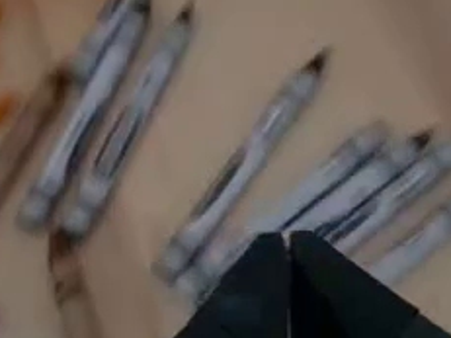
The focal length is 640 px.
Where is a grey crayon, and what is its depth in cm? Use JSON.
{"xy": [96, 186], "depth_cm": 20.6}
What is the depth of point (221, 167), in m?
0.208
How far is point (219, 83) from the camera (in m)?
0.220
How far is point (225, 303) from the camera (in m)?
0.076
